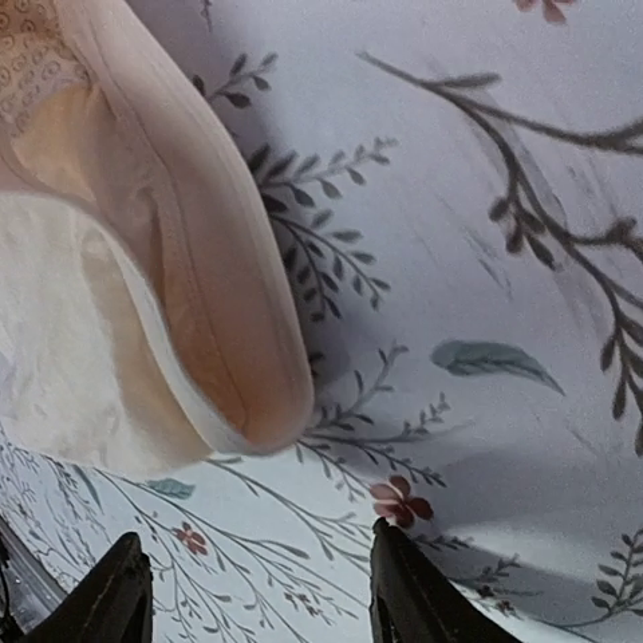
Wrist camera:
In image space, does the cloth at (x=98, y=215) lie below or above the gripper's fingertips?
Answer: above
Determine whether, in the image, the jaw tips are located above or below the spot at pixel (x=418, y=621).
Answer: above
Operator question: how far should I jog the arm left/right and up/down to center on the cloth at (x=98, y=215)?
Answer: 3.5 centimetres to the left, then 6.8 centimetres up
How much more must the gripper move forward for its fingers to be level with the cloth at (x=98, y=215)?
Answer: 3.2 centimetres
